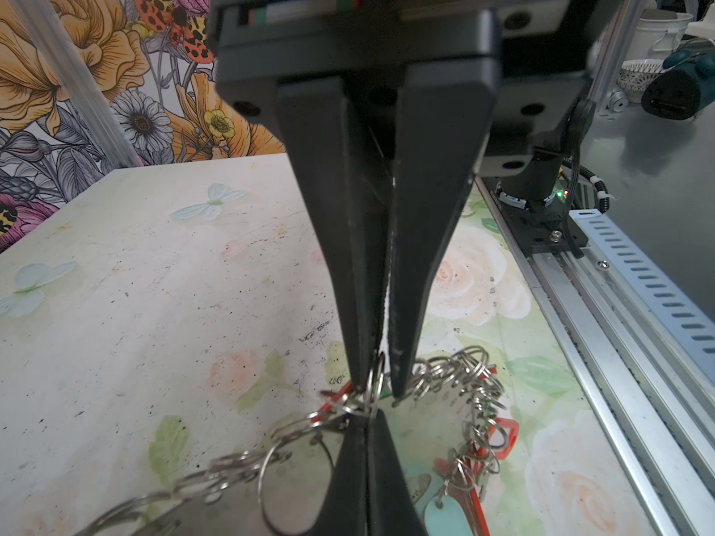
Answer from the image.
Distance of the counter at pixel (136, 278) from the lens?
~38.1cm
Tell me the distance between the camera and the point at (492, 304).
~28.9cm
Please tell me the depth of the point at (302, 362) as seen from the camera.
~27.0cm
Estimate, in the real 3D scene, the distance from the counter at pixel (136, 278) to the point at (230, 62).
~39.3cm
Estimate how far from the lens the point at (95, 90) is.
~62.0cm
